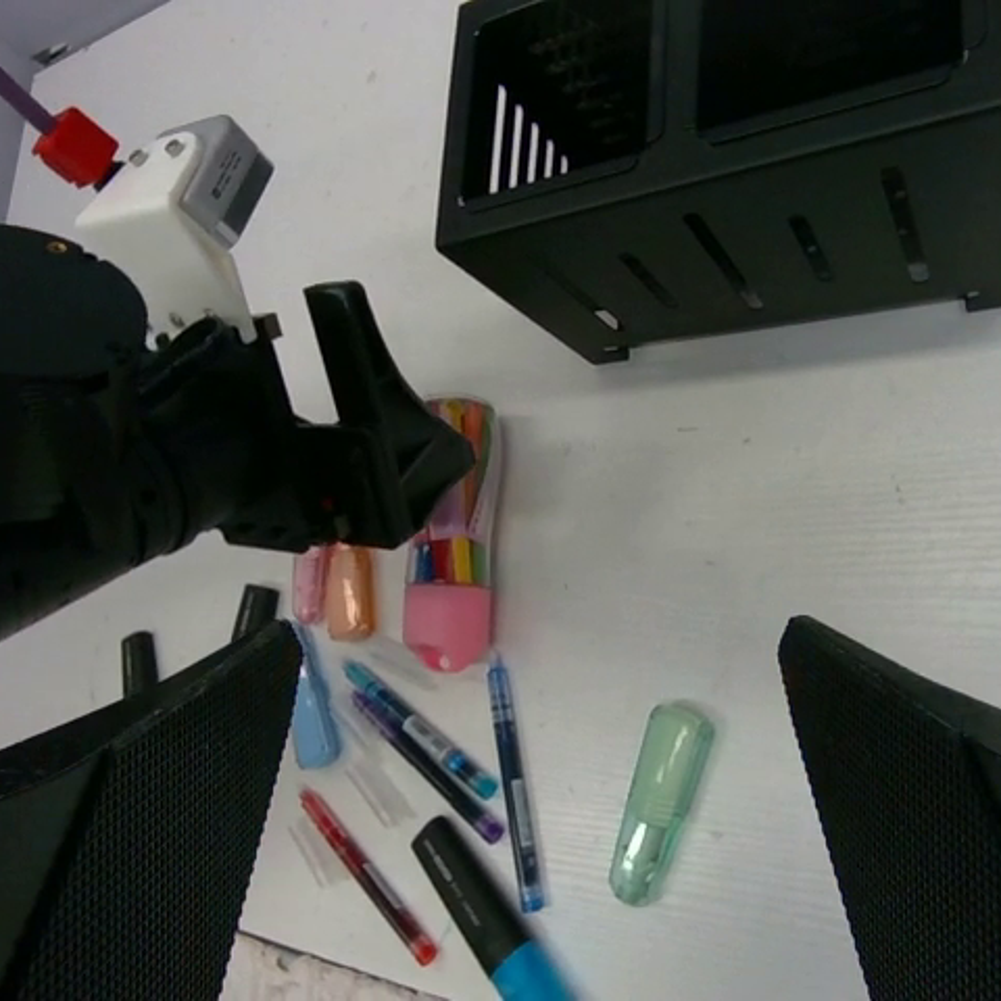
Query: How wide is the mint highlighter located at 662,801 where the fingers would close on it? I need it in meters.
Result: Probably around 0.026 meters.
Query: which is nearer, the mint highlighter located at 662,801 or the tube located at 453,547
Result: The mint highlighter is in front.
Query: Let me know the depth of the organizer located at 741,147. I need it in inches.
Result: Estimated at 9.7 inches.
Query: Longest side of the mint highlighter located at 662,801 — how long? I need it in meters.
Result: Estimated 0.087 meters.
